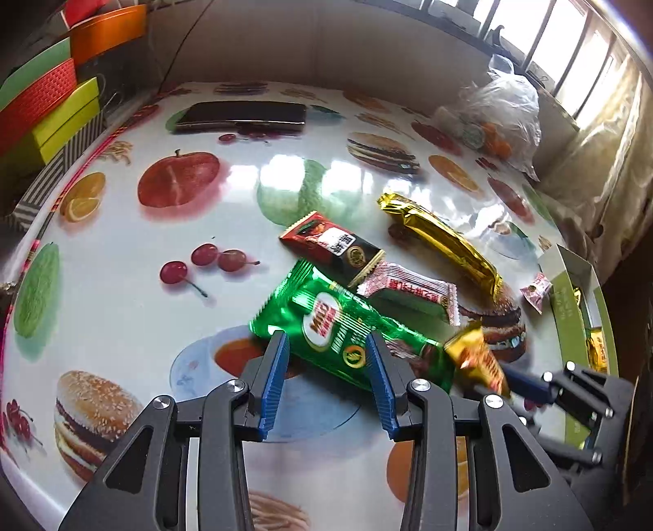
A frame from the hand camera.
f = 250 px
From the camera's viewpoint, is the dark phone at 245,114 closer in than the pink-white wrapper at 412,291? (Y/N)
N
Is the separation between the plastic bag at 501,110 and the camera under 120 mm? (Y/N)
N
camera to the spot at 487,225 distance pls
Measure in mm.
Depth: 241 mm.
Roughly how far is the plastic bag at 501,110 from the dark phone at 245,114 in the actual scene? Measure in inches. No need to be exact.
approx 16 in
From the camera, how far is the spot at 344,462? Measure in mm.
109 mm, roughly.
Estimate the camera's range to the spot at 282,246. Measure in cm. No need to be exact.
About 17 cm from the camera.
